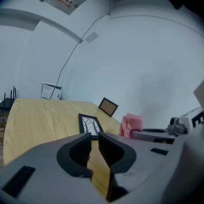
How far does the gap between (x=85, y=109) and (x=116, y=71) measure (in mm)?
424

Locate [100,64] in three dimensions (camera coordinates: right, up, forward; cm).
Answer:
(-0.7, 40.9, 60.0)

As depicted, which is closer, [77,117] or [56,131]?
[56,131]

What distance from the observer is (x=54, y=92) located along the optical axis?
0.682 metres

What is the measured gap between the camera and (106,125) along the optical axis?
355 millimetres

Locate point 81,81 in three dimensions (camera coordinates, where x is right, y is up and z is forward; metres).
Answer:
(-0.274, 0.276, 0.744)

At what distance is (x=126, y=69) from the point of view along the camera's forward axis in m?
0.470

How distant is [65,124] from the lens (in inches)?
8.23

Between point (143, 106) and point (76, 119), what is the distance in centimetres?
44.7

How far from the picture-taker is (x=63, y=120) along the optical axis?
222mm

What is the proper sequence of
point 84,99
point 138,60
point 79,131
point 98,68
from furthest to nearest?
point 84,99, point 98,68, point 138,60, point 79,131

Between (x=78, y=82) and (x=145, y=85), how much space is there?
0.753 meters

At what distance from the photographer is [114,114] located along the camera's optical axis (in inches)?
20.32

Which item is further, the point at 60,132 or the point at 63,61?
the point at 63,61

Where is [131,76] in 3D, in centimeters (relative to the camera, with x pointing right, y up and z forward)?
(24.0, 20.2, 45.1)

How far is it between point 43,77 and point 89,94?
0.679 metres

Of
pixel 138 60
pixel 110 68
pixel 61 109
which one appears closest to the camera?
pixel 61 109

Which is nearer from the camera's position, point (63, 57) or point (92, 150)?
point (92, 150)

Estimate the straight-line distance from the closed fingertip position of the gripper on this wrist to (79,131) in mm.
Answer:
140

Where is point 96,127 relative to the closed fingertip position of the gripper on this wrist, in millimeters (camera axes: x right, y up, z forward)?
(-19, -68, 168)

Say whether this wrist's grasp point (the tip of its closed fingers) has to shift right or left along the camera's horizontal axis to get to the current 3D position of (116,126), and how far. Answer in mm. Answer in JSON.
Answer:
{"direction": "right", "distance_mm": 114}

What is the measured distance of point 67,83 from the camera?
32.93 inches

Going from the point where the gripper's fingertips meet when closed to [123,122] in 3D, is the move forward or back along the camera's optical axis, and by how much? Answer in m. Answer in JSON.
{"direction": "forward", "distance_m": 0.043}

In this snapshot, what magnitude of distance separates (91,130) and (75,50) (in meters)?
1.058

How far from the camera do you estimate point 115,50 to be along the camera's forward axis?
51.4 cm

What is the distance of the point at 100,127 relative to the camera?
0.961ft

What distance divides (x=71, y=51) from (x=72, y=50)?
0.036 metres
